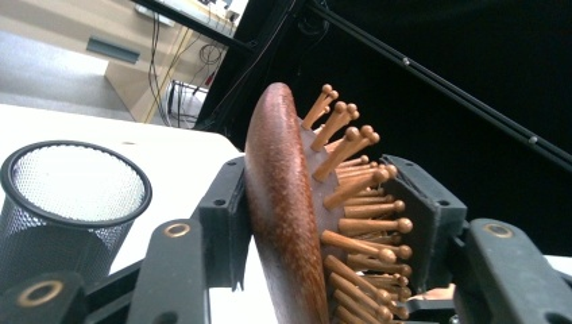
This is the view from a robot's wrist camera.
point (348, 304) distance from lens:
7.9cm
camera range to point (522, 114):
92.5cm
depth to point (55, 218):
17.1cm
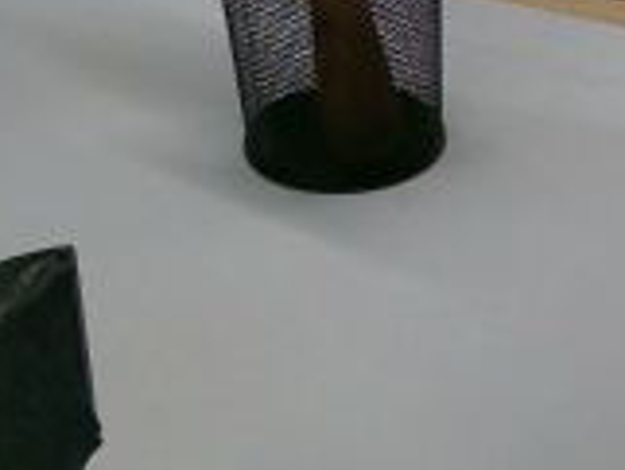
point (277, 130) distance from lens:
31.5cm
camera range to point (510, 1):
52.1cm
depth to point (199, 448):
22.2cm
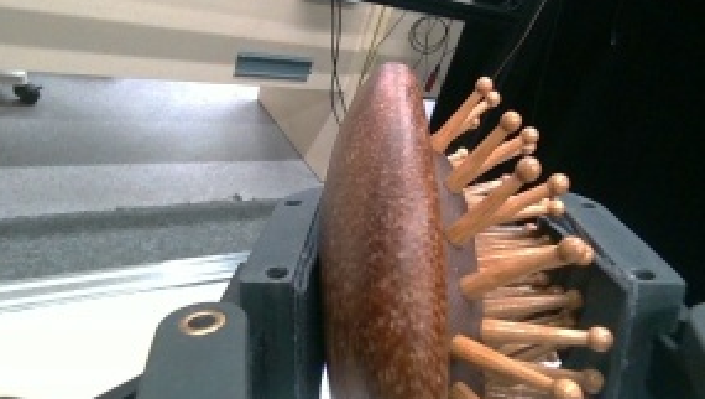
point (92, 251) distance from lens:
124.6cm
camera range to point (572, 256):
8.6cm
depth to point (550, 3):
123.4cm
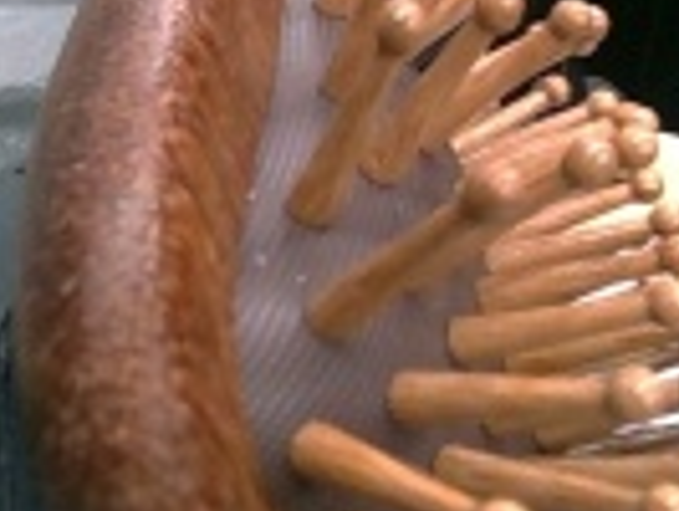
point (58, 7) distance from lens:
162.3cm
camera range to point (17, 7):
159.2cm
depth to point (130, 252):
7.2cm
